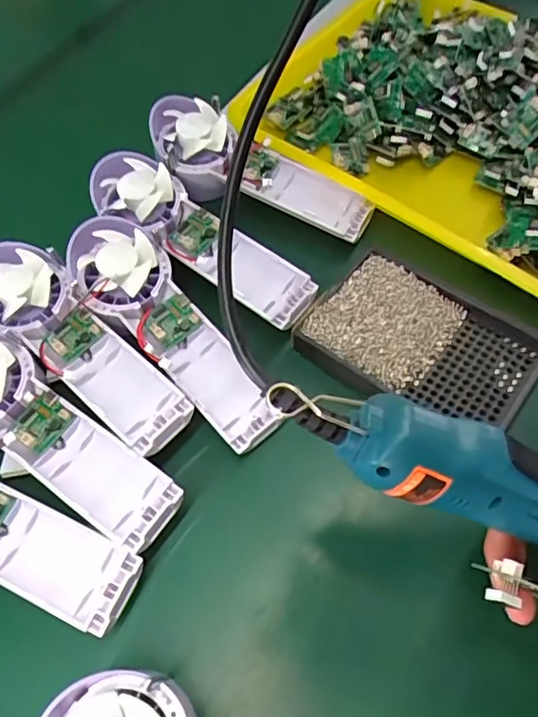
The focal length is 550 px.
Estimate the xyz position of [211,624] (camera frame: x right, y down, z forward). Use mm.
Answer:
(-31, 143, 295)

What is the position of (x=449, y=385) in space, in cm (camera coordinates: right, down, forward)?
(11.0, 1.7, 33.4)

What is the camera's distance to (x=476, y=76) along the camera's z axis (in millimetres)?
403

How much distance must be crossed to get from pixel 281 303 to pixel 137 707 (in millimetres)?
233

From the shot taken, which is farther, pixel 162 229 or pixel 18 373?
pixel 162 229

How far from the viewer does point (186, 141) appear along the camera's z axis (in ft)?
1.300

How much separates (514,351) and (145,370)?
0.228 m

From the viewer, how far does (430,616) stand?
29.3 cm

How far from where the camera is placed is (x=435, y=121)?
0.415 m

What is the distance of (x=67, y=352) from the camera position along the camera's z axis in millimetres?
337

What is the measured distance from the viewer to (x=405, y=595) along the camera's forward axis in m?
0.296

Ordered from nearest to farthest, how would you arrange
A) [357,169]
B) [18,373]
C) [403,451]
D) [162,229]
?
1. [403,451]
2. [18,373]
3. [162,229]
4. [357,169]

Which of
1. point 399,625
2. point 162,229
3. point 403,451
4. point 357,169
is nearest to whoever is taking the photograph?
point 403,451

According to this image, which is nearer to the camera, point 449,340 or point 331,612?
point 331,612

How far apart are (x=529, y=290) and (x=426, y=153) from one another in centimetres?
13.9

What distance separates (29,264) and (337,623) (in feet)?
0.931

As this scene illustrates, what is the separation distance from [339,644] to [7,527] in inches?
7.54

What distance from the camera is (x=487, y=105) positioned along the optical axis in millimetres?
421

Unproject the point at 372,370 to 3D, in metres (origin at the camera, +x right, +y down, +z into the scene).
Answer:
(0.064, 0.008, 0.340)

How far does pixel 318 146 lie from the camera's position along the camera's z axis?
43.0 cm

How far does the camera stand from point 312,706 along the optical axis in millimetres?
281

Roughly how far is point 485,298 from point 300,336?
0.123 metres

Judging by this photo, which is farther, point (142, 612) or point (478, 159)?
point (478, 159)
